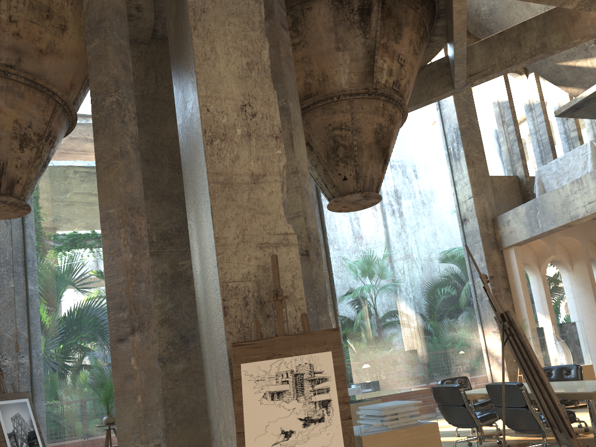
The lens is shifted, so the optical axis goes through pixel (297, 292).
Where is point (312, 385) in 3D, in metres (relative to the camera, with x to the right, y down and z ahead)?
(0.09, 0.56, 3.09)

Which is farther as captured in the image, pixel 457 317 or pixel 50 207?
pixel 457 317

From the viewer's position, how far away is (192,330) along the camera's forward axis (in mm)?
7194

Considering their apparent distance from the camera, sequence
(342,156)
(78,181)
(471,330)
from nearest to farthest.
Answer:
1. (342,156)
2. (78,181)
3. (471,330)

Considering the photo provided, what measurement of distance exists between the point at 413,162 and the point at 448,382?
49.5 m

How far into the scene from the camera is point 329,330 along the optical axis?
10.5 feet

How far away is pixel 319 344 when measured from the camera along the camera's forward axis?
3.19m

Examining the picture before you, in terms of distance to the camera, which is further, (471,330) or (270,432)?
(471,330)

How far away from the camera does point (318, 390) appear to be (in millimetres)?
3072

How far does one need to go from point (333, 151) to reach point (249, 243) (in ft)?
12.7

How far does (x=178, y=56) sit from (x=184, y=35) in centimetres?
34

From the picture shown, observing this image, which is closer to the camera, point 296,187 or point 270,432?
point 270,432

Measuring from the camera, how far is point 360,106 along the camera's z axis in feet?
22.8

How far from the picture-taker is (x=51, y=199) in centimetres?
4234

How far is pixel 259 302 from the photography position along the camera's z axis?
3.65 meters

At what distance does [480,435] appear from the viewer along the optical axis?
6.69 meters

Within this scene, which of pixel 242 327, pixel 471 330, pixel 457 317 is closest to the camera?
pixel 242 327

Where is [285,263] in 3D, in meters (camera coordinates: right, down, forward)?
(-0.09, -0.22, 3.78)

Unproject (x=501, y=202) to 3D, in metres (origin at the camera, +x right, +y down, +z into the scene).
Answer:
(4.58, -2.04, 11.52)

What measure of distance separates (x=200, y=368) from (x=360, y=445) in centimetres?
360

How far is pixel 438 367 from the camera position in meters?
46.3

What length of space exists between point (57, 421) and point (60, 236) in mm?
14613

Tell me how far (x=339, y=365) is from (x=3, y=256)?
7.23 metres
